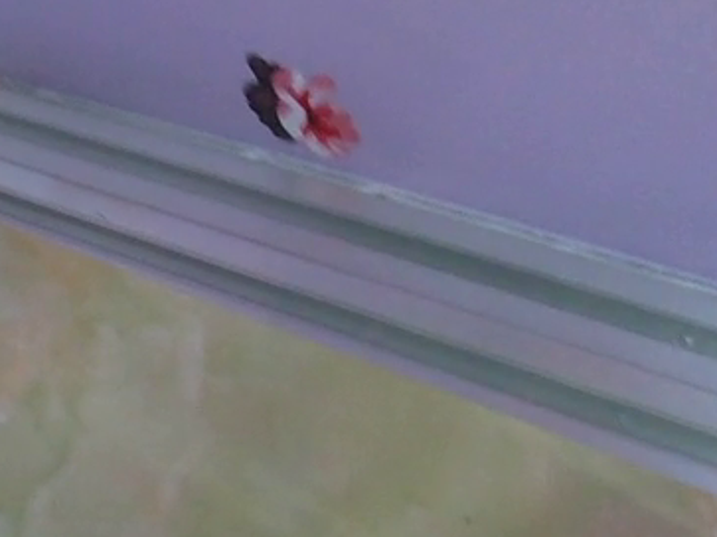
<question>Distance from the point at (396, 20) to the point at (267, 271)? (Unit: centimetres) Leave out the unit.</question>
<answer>7.2</answer>
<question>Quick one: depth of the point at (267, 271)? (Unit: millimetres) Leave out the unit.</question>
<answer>211</answer>
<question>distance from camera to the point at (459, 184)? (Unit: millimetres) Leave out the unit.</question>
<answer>241</answer>
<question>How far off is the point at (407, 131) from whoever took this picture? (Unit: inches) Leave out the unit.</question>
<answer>8.8</answer>
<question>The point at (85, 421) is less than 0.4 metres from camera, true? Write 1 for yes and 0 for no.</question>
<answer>1</answer>
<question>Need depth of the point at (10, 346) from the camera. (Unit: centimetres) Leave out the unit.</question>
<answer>19.6</answer>
